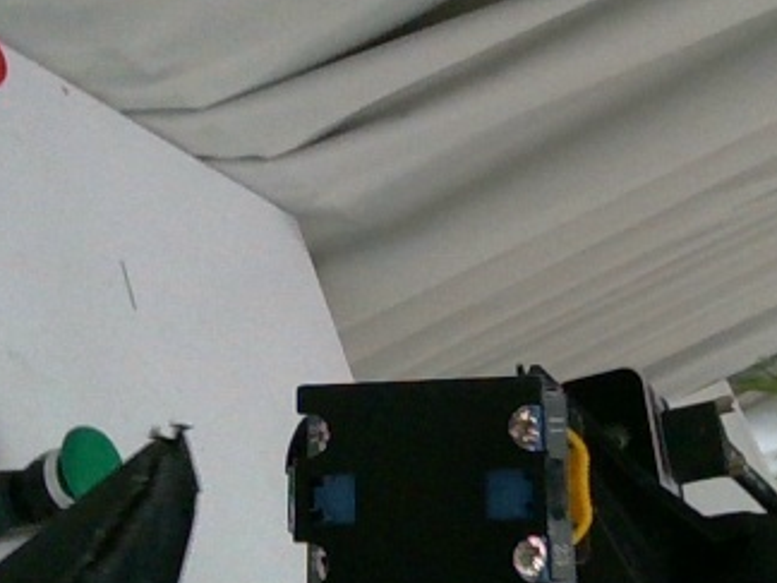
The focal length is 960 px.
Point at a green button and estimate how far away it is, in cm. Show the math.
Pixel: (89, 457)
Edge pixels: (60, 475), (108, 439)
Size in the image = sqrt((108 - 60)^2 + (475 - 439)^2) = 60 px
Real size: about 2.6 cm
Distance = focal length * real size / size in the image = 960 * 2.6 / 60 = 41.6 cm
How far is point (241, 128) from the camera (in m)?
0.792
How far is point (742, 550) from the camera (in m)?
0.185
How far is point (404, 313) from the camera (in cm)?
119.6
